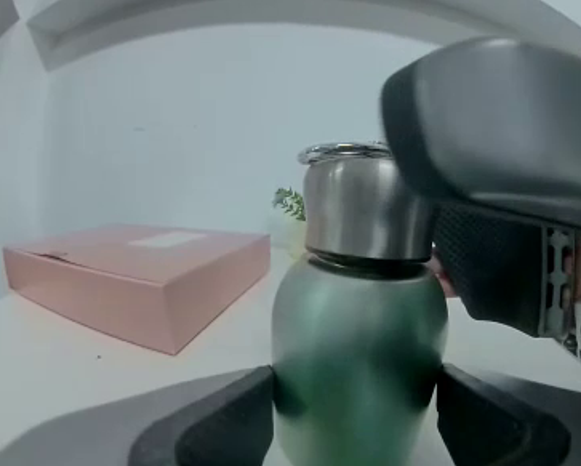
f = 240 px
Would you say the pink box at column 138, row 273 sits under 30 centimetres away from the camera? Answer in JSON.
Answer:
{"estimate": true}
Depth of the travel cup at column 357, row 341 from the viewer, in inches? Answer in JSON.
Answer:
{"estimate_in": 2.3}
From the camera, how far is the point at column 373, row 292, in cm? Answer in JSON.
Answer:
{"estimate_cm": 6.1}
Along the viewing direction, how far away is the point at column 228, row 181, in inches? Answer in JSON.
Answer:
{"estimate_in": 23.3}
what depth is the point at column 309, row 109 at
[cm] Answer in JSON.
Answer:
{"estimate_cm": 54.1}
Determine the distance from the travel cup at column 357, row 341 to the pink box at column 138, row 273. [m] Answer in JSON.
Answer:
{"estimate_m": 0.185}
